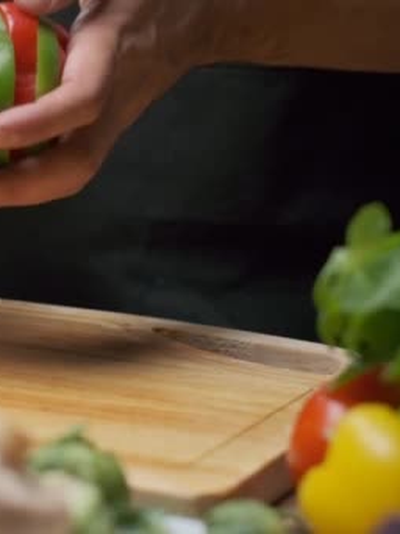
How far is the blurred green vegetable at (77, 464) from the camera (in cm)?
76.2
